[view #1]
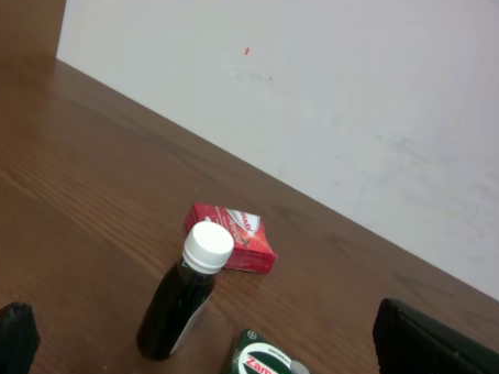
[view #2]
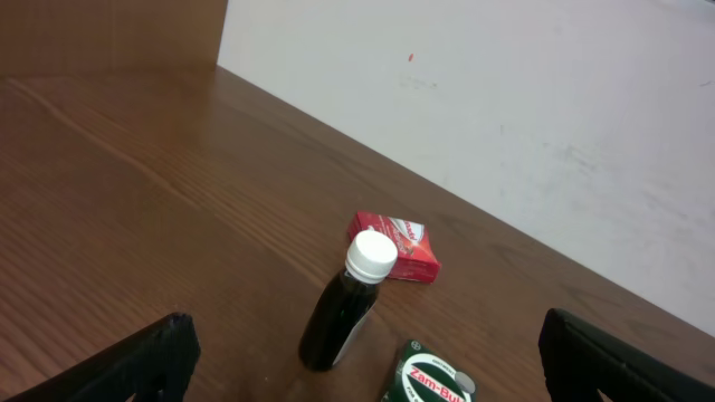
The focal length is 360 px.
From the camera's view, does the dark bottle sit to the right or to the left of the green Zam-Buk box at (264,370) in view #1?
Left

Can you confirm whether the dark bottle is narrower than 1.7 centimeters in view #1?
No

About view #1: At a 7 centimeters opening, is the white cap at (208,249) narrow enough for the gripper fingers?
Yes

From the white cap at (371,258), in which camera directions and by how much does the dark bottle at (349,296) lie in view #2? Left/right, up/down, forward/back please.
Left by 1.4 centimeters, down by 2.6 centimeters, forward by 1.2 centimeters

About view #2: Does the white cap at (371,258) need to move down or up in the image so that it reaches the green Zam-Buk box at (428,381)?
Down

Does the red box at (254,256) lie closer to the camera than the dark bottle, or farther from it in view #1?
Farther

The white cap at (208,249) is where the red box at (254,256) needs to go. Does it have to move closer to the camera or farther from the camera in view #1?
Closer

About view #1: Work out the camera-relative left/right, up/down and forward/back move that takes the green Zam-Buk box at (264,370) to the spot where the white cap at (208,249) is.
Left by 4.3 centimeters, up by 9.7 centimeters, back by 4.6 centimeters

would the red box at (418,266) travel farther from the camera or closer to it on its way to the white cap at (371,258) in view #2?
Closer

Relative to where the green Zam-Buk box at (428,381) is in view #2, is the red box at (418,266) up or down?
Up

